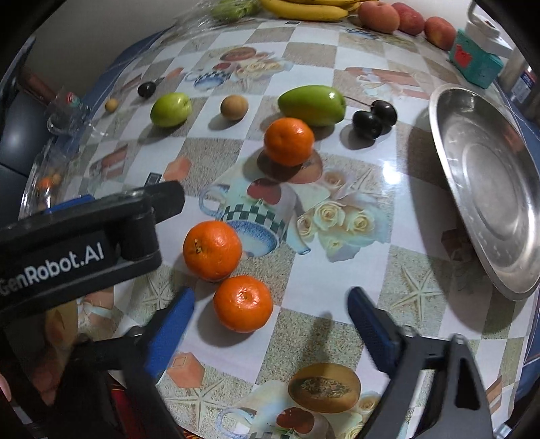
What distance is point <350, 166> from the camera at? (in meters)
0.148 m.
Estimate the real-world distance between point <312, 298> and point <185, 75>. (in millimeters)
318 mm.
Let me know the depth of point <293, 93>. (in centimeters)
13.8 cm.
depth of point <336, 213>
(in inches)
5.6 in.
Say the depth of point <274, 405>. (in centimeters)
10.9 cm.
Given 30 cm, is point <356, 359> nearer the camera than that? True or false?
True.
